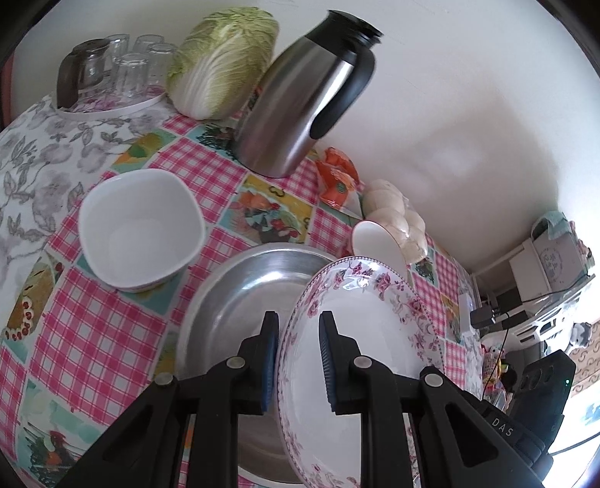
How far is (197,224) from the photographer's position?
7.44 inches

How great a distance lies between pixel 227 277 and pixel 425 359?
7.63 inches

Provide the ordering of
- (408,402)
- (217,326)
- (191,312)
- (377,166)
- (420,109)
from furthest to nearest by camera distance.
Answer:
(377,166)
(420,109)
(217,326)
(191,312)
(408,402)

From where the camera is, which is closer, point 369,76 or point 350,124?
point 369,76

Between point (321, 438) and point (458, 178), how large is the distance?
61.8 centimetres

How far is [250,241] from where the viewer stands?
278 mm

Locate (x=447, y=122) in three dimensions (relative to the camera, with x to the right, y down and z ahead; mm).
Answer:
(321, -272, 392)

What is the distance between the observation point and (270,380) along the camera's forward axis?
7.7 cm

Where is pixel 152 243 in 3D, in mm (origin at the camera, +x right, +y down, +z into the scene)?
(-151, -2, 208)

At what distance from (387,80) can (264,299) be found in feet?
1.50

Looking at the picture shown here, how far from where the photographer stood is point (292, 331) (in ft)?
0.36

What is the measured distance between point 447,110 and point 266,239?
0.46 m

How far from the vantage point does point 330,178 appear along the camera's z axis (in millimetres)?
381

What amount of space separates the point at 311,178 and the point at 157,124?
0.29 m

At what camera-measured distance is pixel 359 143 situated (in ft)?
1.59

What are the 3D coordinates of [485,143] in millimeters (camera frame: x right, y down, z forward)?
(442, -249, 394)

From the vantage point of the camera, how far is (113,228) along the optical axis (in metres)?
0.18

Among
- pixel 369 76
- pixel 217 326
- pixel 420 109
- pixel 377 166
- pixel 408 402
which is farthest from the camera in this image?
pixel 377 166

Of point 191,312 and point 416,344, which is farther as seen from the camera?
point 416,344

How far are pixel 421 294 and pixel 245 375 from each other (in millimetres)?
444

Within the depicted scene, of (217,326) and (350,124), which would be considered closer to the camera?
(217,326)

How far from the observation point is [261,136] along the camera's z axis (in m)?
0.31

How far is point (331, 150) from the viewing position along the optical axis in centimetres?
42.2
